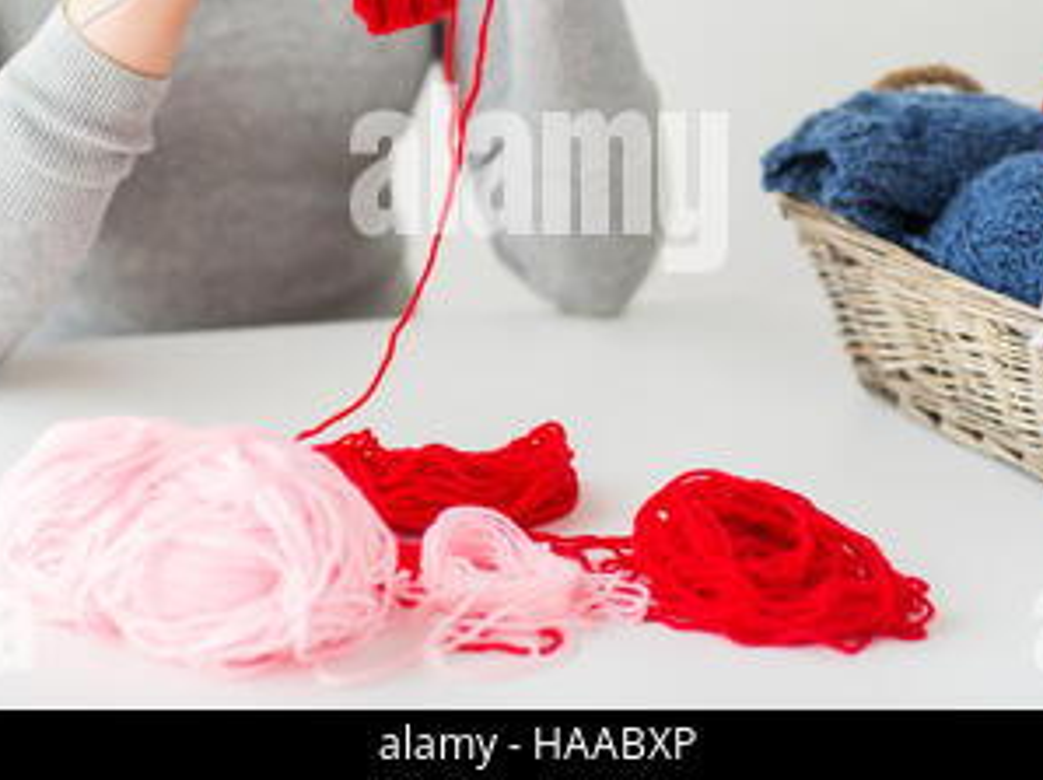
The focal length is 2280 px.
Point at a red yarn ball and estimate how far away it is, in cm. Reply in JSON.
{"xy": [757, 568], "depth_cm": 100.6}
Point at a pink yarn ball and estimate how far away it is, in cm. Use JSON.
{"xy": [190, 543], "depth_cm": 95.7}
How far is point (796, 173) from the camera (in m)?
1.27
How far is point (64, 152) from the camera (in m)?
1.20
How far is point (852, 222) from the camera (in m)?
1.23
